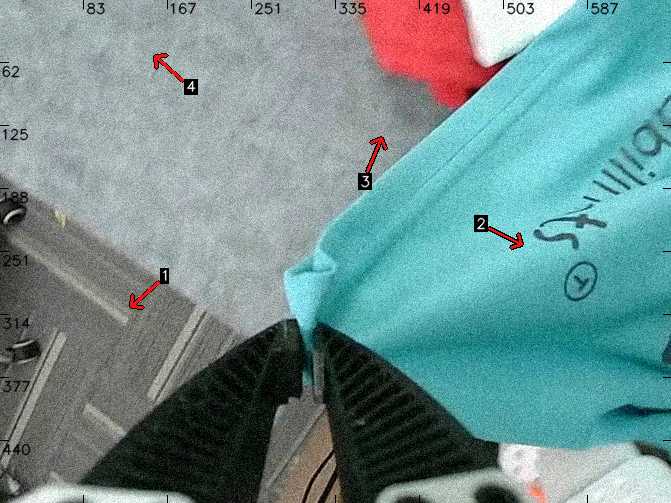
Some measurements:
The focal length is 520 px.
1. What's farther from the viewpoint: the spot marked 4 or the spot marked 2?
spot marked 4
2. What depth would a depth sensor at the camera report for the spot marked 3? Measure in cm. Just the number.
25.2
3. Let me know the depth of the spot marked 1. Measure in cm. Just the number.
144.3
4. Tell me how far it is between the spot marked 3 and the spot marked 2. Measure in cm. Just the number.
9.3
